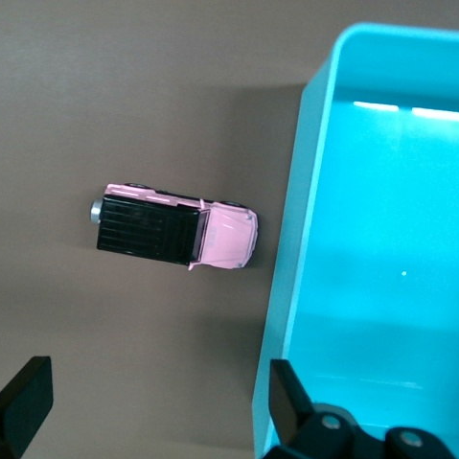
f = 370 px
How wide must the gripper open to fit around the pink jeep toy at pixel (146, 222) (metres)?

It's about 0.052 m across.

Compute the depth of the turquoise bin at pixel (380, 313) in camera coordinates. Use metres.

Roughly 0.324 m from the viewpoint.

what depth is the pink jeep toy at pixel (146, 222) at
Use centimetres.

Its depth is about 27.4 cm.

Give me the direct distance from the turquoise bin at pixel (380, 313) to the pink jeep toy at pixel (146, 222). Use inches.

Straight line: 8.7 in.

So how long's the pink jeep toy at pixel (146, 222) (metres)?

I'd say 0.129 m.

